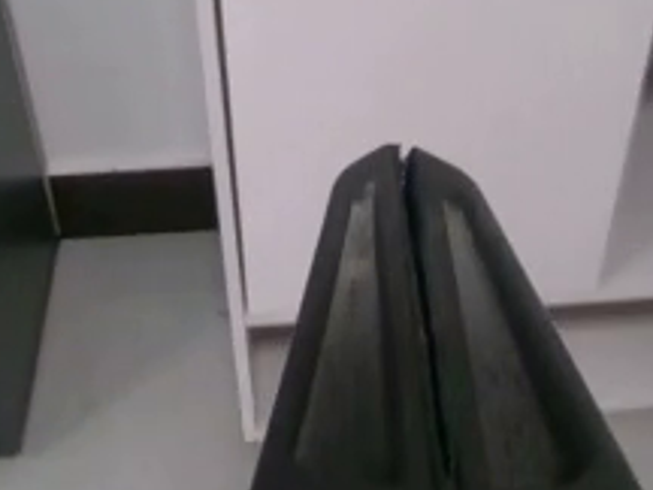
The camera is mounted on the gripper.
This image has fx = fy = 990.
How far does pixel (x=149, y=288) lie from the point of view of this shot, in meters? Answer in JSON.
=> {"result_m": 0.842}
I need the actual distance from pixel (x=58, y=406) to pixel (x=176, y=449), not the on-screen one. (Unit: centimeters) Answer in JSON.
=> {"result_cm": 10.3}
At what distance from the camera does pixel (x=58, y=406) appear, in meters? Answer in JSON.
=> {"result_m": 0.752}
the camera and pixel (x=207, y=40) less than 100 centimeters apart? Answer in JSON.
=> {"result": true}
